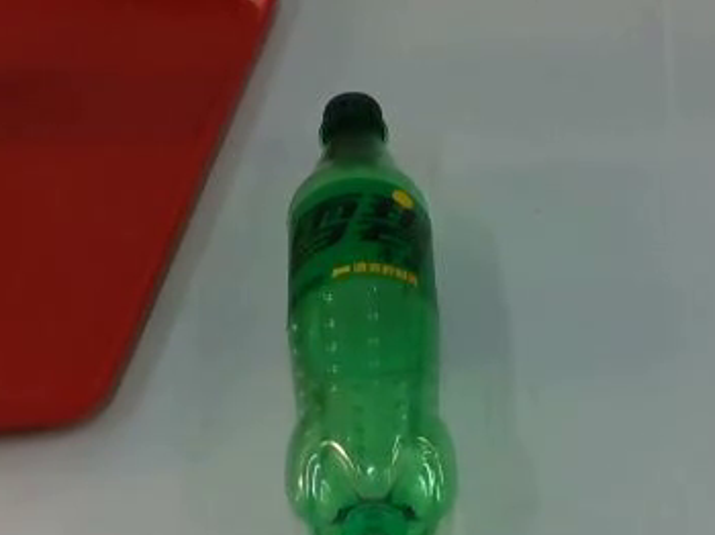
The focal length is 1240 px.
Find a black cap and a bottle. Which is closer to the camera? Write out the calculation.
Black cap: at (354, 111), depth: about 57.4 cm
Bottle: at (370, 462), depth: about 43.9 cm
Comparison: 43.9 < 57.4
Closer to the camera: bottle
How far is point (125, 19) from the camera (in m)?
0.70
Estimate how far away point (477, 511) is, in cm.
47.7
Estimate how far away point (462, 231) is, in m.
0.58
